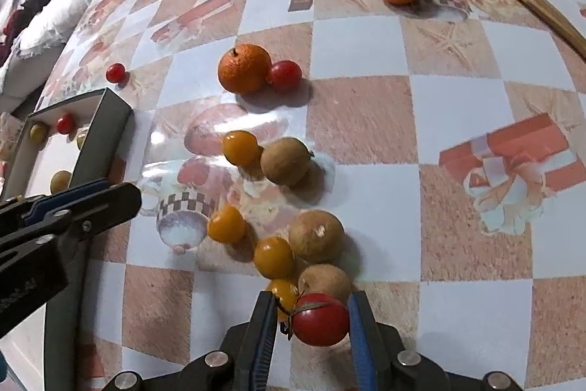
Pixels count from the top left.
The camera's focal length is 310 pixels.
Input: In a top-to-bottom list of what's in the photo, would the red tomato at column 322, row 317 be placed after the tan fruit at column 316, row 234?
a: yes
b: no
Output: a
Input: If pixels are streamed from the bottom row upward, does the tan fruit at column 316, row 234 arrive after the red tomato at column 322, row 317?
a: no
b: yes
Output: b
